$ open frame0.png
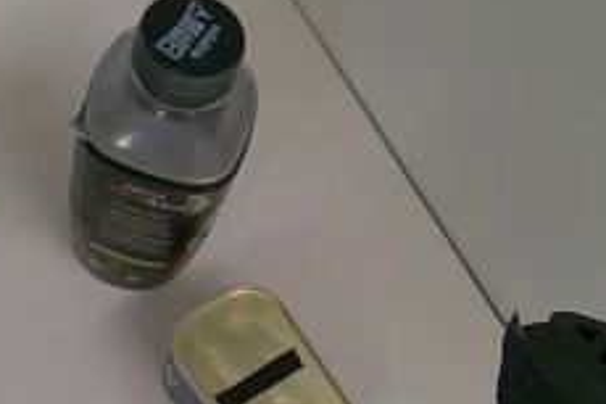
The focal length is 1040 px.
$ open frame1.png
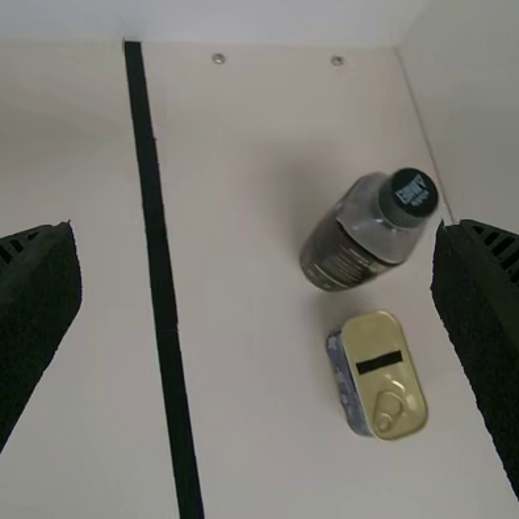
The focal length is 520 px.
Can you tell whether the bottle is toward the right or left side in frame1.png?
right
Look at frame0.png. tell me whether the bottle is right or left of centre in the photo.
left
